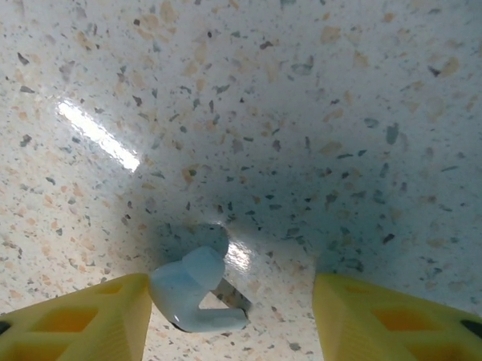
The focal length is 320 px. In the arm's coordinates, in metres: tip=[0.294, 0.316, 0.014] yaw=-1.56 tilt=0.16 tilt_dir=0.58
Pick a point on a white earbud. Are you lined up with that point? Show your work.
White earbud: pixel (180, 284)
Going straight down, the gripper lands at: (231, 282)
Gap right in the picture ≈ -0.013 m
Gap up in the picture ≈ 0.008 m
Picture right, in the arm's axes = (cos(yaw), sin(yaw)) = (cos(-1.56), sin(-1.56)) = (0.011, -1.000)
Picture up, in the arm's axes = (-sin(yaw), cos(yaw)) = (1.000, 0.011)
Move = gap right · picture right + gap up · picture up = -0.013 · (0.011, -1.000) + 0.008 · (1.000, 0.011) = (0.008, 0.013) m
Goal = tip + move = (0.294, 0.316) + (0.008, 0.013) = (0.302, 0.329) m
Distance to move = √(0.008² + 0.013²) = 0.015 m
Lined up (within 0.02 m)? 0.015 < 0.02, so yes
